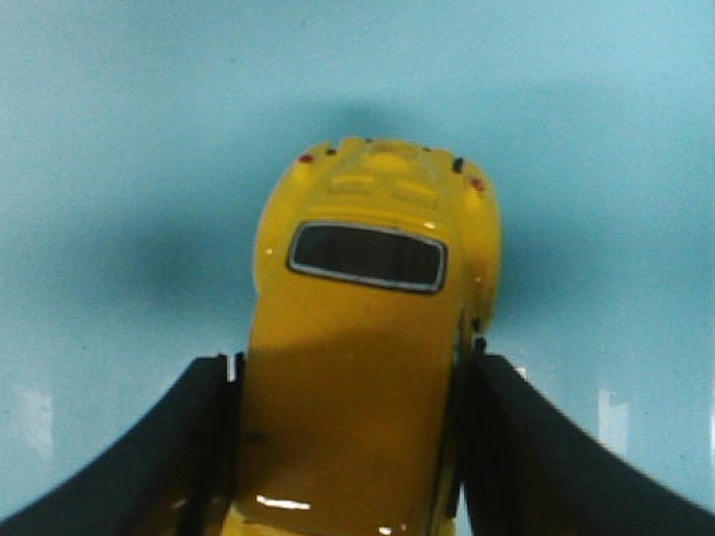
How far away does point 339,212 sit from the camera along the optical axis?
4.71 inches

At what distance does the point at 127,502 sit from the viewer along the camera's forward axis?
0.074 metres

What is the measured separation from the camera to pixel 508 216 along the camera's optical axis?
0.641 feet

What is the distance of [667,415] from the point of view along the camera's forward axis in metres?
0.200

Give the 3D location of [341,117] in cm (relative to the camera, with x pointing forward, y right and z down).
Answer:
(19.2, -0.4, -4.2)

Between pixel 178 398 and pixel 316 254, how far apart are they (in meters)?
0.032

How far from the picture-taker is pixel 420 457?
110 mm

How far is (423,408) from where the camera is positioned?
110 millimetres

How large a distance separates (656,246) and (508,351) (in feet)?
0.168

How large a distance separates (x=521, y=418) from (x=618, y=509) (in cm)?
2.4

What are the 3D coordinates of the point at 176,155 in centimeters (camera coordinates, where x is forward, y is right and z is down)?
(19.2, -5.1, -3.1)

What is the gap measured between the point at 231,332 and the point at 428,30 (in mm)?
101

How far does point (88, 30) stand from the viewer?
189 millimetres

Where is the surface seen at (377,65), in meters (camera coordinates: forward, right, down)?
(0.192, 0.006, -0.057)

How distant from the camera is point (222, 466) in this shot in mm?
108

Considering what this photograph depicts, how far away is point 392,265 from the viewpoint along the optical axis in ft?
0.379

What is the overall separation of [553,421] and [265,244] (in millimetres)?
62

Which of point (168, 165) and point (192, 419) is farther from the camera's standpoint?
point (168, 165)

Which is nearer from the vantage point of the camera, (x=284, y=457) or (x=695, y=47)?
(x=284, y=457)

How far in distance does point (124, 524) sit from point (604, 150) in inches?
6.54

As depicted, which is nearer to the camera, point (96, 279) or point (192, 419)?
point (192, 419)
